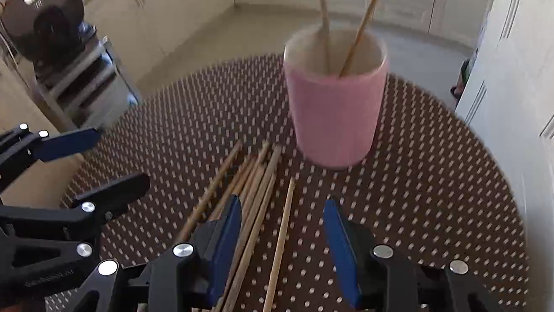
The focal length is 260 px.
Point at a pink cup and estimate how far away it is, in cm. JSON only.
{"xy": [335, 112], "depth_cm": 18.5}
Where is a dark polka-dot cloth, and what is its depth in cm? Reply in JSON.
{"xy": [430, 192], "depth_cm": 20.9}
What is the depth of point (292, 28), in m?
1.689
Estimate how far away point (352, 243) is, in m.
0.085
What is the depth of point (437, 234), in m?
0.185
